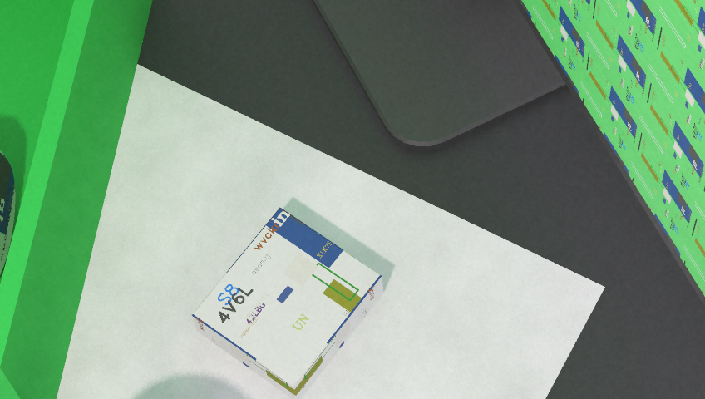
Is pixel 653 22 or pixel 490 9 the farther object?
pixel 490 9

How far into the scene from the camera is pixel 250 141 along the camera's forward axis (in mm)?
1151

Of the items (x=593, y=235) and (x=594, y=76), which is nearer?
(x=594, y=76)

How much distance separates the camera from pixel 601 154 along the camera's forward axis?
1.14 m

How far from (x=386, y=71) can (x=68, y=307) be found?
238mm

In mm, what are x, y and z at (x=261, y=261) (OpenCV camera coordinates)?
(-52, 35, 1088)

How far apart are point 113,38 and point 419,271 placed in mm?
223

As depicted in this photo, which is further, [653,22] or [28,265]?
[28,265]

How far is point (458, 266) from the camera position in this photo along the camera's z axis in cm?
111.1

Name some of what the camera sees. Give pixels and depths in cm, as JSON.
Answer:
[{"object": "box", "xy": [288, 303], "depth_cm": 107.6}]

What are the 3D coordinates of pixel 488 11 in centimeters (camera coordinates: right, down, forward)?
(8.3, -11.5, 116.9)

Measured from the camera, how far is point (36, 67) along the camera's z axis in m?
1.18

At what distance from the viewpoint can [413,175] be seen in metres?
1.14

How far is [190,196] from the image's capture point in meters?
1.14

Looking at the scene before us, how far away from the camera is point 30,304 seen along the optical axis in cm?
101.2

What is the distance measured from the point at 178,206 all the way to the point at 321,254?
0.335 feet

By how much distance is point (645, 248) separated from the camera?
1110 mm

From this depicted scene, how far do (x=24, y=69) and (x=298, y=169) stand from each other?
184 mm
